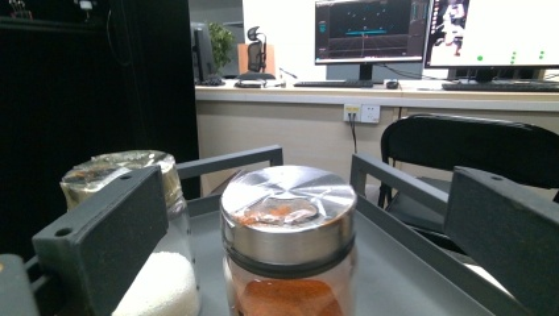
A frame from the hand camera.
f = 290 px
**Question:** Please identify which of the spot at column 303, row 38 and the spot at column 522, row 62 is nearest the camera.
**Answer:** The spot at column 522, row 62

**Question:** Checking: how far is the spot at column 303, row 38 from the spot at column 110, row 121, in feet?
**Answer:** 6.3 ft

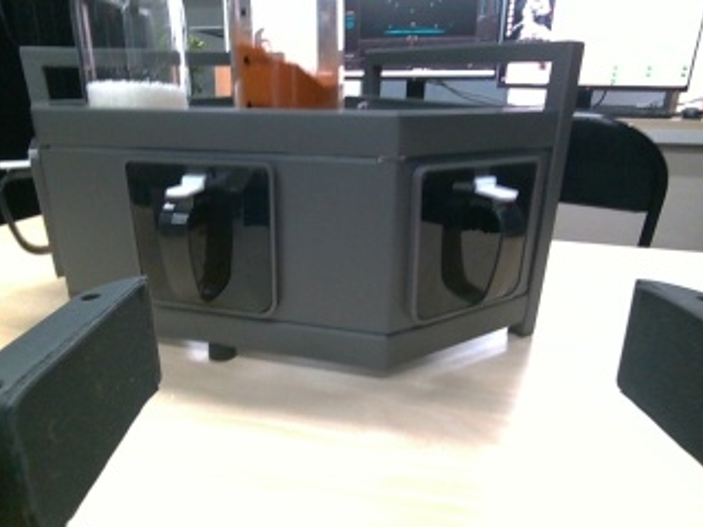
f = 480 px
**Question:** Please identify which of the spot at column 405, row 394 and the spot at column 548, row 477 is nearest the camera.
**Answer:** The spot at column 548, row 477

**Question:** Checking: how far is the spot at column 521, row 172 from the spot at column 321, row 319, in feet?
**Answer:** 0.3 ft

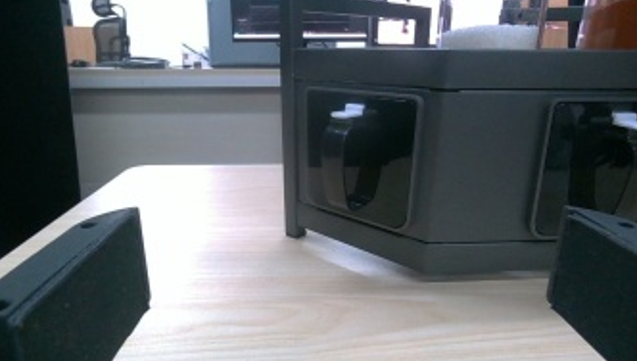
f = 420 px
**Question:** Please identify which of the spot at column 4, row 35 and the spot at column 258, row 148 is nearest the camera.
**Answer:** The spot at column 4, row 35

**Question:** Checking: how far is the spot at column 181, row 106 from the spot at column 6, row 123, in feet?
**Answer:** 1.8 ft

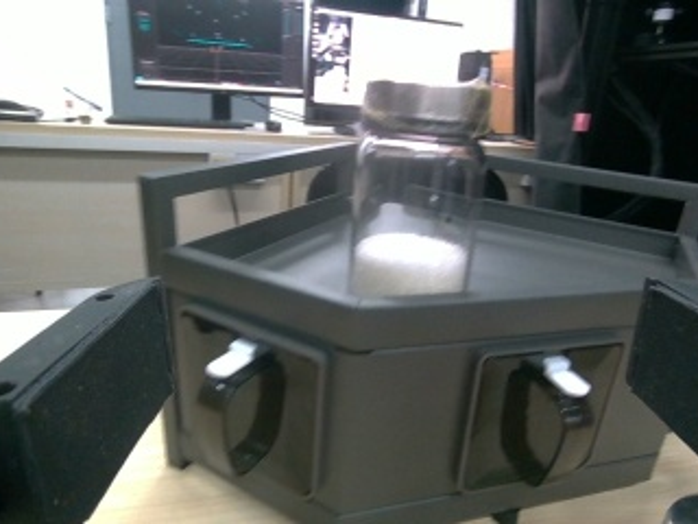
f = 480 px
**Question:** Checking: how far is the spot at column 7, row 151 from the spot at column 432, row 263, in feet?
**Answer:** 5.0 ft

